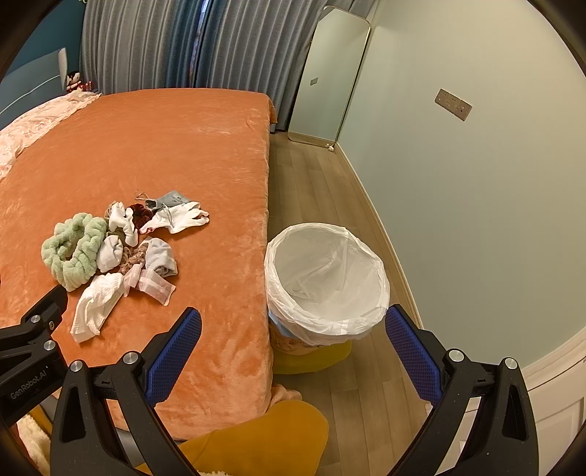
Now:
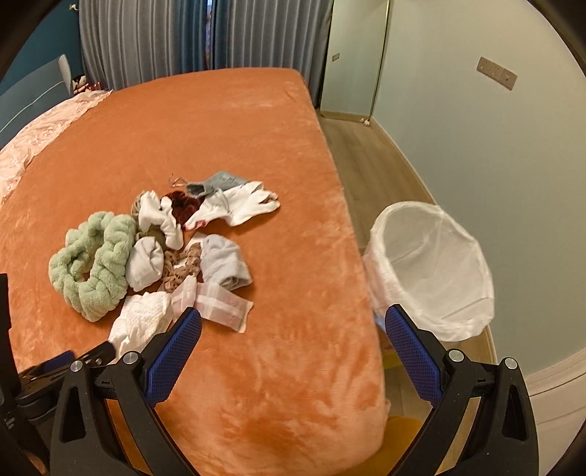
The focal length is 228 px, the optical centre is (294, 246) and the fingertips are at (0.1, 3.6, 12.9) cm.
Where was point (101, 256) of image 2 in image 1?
[81, 244]
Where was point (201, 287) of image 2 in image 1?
[143, 272]
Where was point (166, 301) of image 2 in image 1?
[120, 279]
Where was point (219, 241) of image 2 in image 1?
[158, 242]
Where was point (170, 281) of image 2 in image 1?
[124, 266]
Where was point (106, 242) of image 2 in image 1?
[85, 235]
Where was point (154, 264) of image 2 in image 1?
[116, 254]
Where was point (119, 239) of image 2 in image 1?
[95, 234]
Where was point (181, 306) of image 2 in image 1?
[128, 282]
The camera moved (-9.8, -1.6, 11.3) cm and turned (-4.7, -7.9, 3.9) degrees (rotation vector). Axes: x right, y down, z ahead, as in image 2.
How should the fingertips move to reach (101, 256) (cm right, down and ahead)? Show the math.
Match in image 1: (81, 244)
Lens distortion: too large to triangulate
Depth ≈ 20.2 cm
Right of the camera ≈ -23.4 cm
Down from the camera ≈ 1.3 cm
Offset = (right, down, depth) - fingertips = (-23.4, 1.3, 20.2) - (0.1, 3.6, 12.9) = (-23.5, -2.3, 7.3) cm
Between the fingers? no
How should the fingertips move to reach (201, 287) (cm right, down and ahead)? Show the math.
Match in image 1: (143, 272)
Lens distortion: too large to triangulate
Depth ≈ 23.5 cm
Right of the camera ≈ -10.3 cm
Down from the camera ≈ 4.6 cm
Offset = (right, down, depth) - fingertips = (-10.3, 4.6, 23.5) - (0.1, 3.6, 12.9) = (-10.4, 1.0, 10.6) cm
Between the fingers? no
